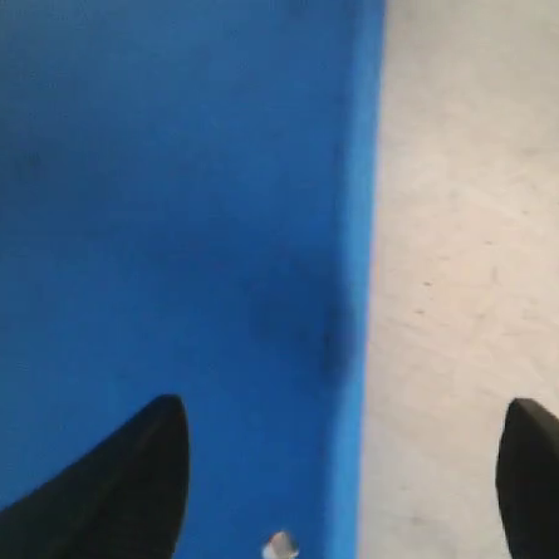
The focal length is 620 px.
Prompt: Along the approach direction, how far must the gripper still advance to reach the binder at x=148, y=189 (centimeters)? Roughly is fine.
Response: Around 9 cm forward.

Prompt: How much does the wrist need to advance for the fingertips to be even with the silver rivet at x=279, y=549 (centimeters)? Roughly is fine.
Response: I'd say 2 cm.

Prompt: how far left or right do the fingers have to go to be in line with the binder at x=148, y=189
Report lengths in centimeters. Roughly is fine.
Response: About 6 cm left.

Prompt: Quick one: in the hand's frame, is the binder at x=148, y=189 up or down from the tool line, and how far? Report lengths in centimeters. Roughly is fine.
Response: You'd move 3 cm up.

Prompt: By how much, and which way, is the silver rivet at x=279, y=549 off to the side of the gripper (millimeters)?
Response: 17 mm left or so.

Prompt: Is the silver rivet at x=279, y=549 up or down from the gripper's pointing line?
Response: Move the gripper down.

